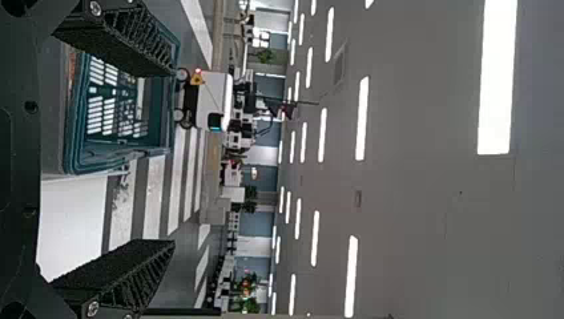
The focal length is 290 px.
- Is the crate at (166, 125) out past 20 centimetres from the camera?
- yes
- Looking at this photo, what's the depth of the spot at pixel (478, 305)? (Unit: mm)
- Roughly 1980 millimetres from the viewpoint.
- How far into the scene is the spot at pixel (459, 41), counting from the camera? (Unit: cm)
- About 240.5 centimetres from the camera.
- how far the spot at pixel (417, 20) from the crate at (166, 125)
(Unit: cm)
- Estimated: 341.4 centimetres.
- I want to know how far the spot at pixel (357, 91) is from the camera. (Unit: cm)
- Roughly 476.0 centimetres from the viewpoint.
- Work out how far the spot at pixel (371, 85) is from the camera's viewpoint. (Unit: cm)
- I'd estimate 420.2 centimetres.
